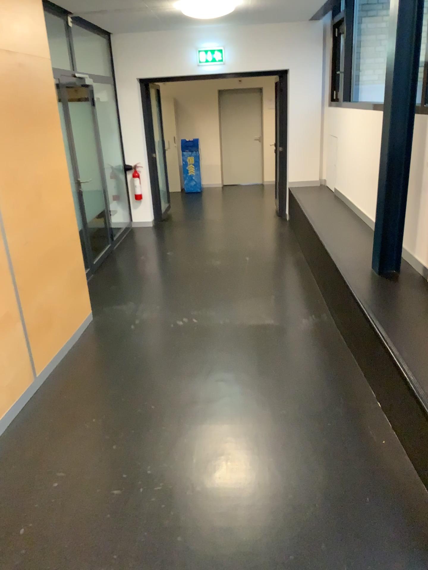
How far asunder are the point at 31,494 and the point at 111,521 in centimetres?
42

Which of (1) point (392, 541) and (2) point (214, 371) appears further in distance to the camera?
(2) point (214, 371)

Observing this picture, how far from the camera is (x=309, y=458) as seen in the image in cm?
220

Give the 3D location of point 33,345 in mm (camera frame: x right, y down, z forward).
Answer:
(-1099, 406, 2908)

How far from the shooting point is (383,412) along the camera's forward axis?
236 centimetres

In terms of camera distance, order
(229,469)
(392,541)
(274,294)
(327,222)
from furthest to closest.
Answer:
(327,222) → (274,294) → (229,469) → (392,541)

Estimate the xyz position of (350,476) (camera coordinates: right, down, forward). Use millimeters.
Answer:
(597, 864, 2074)

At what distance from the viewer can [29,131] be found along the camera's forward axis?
117 inches

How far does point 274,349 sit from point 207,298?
1.21 m

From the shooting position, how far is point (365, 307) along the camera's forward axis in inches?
114

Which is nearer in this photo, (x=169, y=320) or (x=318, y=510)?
(x=318, y=510)

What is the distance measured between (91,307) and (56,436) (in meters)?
1.97

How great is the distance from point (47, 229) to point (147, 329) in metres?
1.13

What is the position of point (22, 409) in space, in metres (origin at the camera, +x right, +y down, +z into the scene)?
(-1.09, 0.75, 2.72)

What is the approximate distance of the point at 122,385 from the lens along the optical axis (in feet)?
9.77

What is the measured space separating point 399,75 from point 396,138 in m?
0.38

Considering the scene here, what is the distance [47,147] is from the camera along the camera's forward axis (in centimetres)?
324

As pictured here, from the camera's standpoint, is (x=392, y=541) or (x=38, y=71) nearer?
(x=392, y=541)

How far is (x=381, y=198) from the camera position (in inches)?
130

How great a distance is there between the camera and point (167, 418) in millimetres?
2592

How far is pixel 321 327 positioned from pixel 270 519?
6.75 feet

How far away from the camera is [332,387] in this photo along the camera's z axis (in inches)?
112

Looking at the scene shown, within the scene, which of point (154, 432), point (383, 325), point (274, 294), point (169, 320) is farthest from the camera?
point (274, 294)
